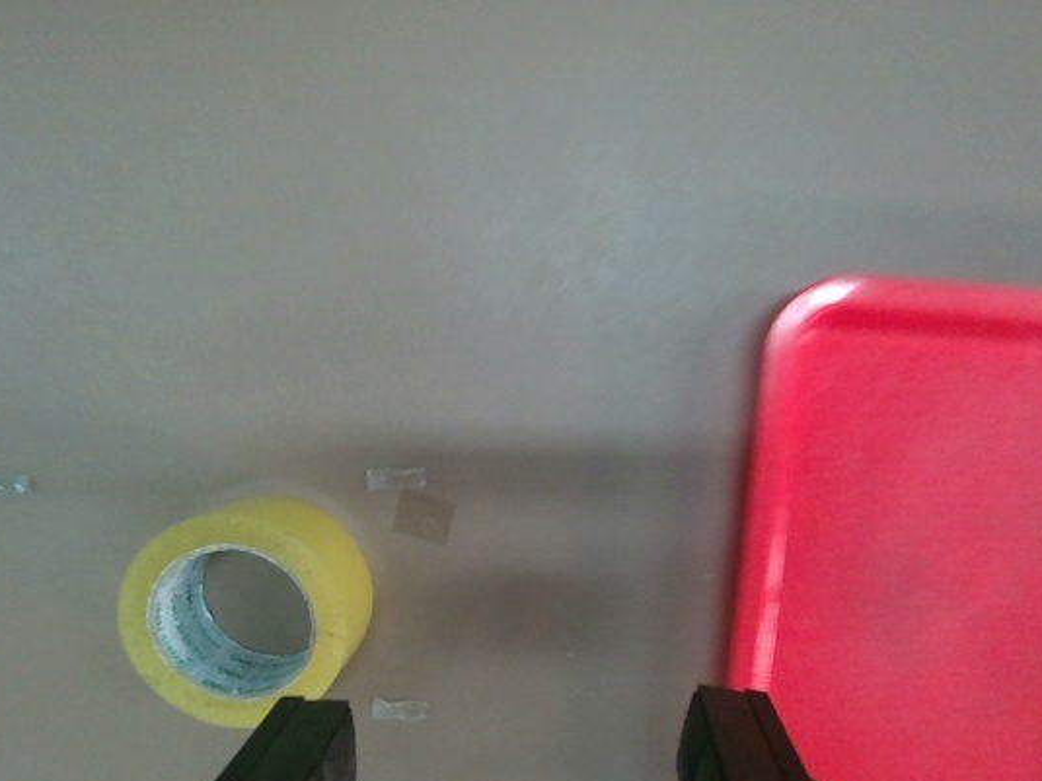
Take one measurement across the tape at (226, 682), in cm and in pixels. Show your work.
True size ≈ 12.1 cm
Edge pixels: (130, 661), (363, 561)
Apparent size = √((363 - 130)² + (661 - 561)²) = 254 px
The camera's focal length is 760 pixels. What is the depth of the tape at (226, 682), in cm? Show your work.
Depth = focal length × true size / apparent size = 760 × 12.1 / 254 = 36.2 cm
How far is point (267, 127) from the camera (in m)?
0.37
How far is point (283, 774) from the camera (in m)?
0.14
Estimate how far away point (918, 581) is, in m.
0.40
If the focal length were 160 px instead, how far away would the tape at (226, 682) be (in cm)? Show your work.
Depth = focal length × true size / apparent size = 160 × 12.1 / 254 = 7.6 cm
